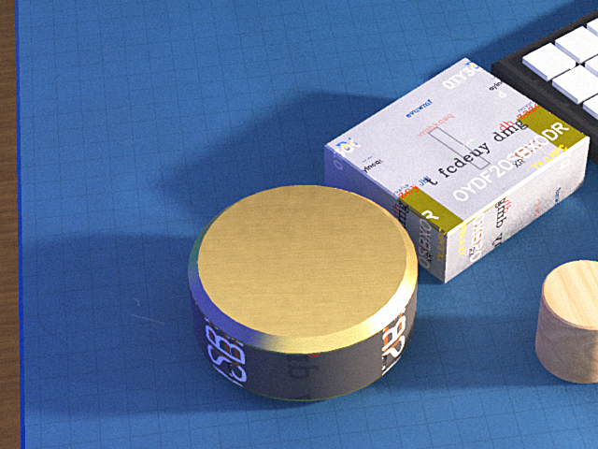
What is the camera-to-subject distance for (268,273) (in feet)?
1.874

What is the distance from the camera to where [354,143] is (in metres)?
0.630

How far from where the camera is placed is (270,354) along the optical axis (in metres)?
0.552

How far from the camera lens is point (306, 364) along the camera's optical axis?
554 mm

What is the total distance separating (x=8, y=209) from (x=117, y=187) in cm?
88.8

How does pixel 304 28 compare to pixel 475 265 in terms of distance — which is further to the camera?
pixel 304 28

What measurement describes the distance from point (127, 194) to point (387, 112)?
4.45 inches

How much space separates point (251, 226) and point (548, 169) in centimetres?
12.2

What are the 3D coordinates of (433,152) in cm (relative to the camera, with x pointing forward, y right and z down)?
(62.5, 5.3, -2.9)

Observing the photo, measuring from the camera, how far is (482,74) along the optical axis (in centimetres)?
65.8

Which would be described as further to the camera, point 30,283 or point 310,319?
point 30,283

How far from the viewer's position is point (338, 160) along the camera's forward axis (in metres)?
0.627

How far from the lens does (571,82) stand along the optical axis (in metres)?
0.669

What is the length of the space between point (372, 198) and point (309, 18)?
0.142 m

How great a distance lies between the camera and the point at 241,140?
2.212ft

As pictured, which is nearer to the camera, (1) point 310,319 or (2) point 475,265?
(1) point 310,319

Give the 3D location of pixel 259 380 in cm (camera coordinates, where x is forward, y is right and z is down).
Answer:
(56.5, -1.4, 5.6)
